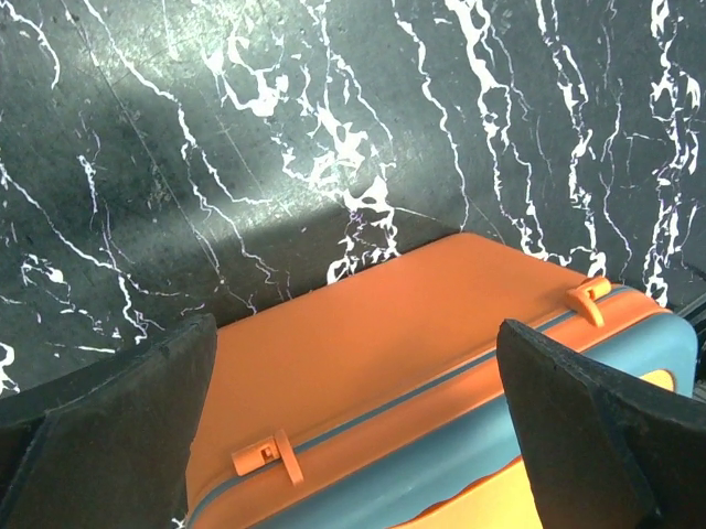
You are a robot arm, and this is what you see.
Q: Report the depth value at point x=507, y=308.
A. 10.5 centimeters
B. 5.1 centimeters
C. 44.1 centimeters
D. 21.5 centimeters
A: D.
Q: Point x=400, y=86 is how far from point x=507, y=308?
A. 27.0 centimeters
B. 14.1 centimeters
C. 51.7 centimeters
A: B.
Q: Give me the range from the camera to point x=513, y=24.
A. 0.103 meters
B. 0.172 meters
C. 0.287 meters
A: C.
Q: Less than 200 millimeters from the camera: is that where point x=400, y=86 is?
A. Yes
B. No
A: B.
